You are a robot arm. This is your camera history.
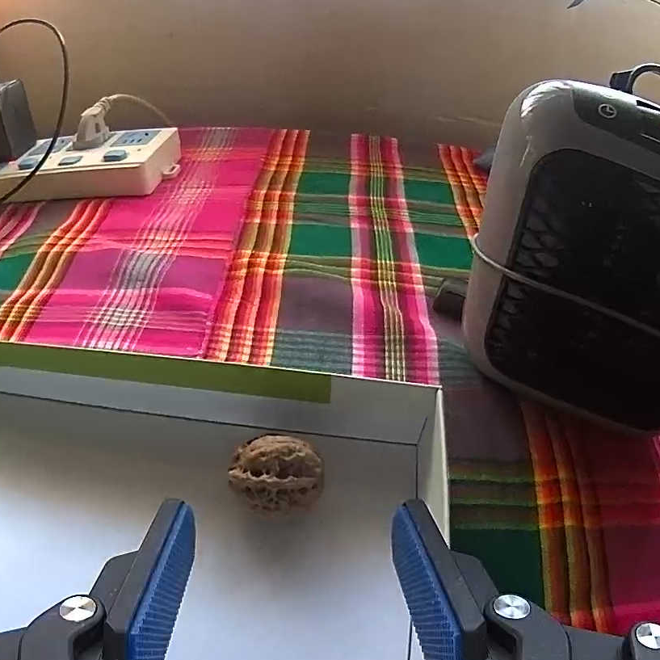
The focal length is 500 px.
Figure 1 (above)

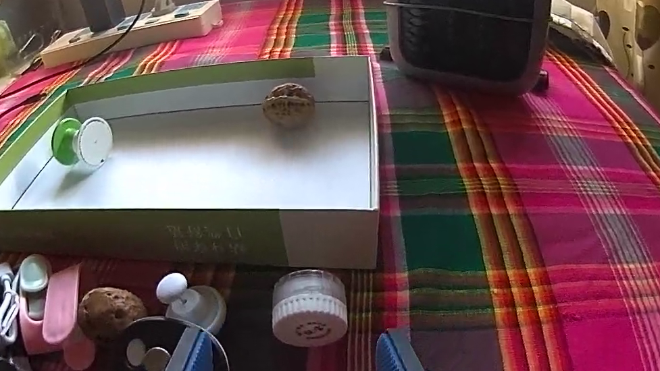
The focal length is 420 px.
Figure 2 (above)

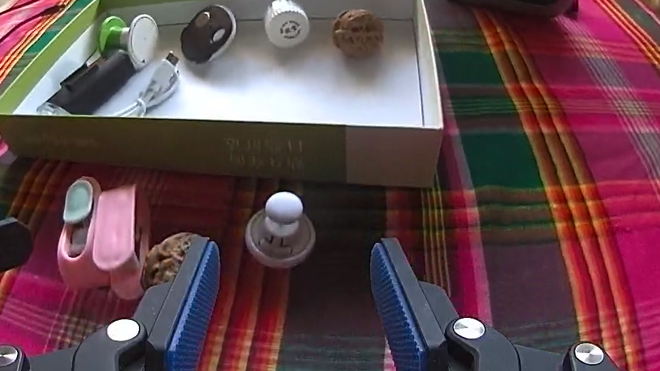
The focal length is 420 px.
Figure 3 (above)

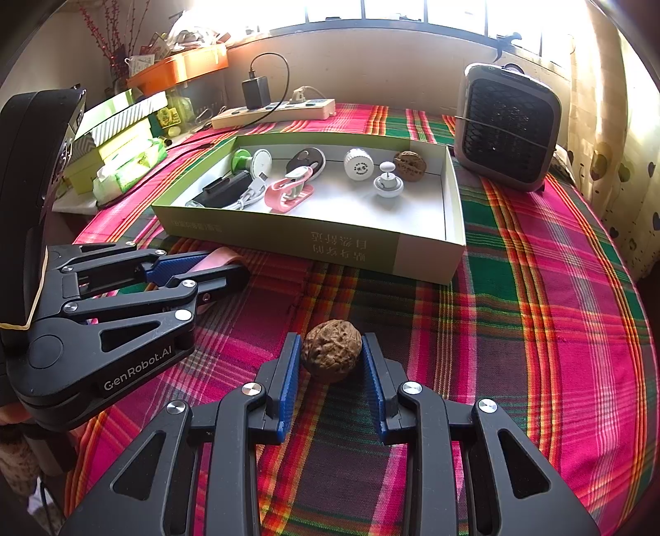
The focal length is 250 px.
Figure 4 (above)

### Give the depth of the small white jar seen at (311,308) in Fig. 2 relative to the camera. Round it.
0.14 meters

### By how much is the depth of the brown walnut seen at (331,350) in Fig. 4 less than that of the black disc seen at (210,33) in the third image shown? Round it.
0.15 meters

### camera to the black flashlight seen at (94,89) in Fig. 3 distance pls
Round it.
0.23 meters

